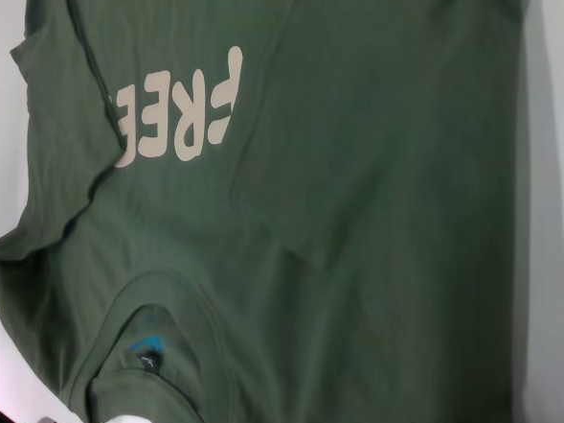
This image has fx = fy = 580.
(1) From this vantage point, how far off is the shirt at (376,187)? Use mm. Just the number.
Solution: 221
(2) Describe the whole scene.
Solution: A dark green shirt is spread out on a pale surface, filling most of the view. Its neckline is toward the lower left, with a blue and dark label inside, and pale block letters are printed on the front. One sleeve is laid across the front, partly covering the lettering.
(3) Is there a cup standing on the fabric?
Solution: No, there is no cup on the fabric.
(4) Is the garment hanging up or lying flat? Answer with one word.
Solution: Lying
